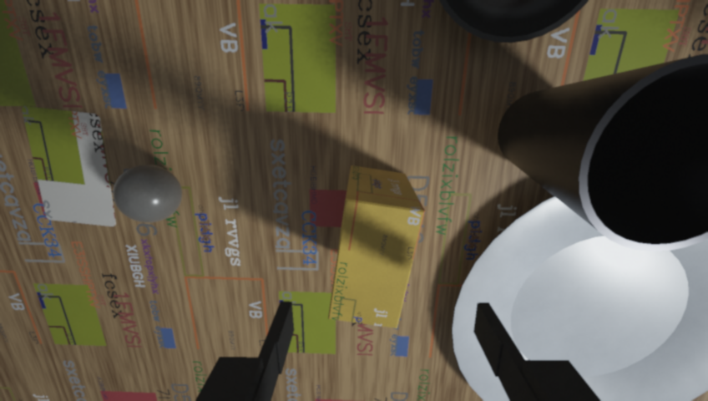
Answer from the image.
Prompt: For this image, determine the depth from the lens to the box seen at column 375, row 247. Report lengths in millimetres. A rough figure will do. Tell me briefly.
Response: Depth: 162 mm.

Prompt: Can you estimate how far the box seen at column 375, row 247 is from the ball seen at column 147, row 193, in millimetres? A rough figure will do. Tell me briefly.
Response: Roughly 150 mm in a straight line.

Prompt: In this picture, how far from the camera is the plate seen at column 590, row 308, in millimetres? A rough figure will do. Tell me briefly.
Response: Close to 256 mm.

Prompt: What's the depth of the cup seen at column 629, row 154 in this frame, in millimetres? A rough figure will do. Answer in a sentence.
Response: It's roughly 172 mm from the lens.

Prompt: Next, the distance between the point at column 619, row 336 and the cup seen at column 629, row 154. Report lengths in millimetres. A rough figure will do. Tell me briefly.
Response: 182 mm

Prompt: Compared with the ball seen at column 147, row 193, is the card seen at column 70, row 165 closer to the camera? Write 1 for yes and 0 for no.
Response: 0

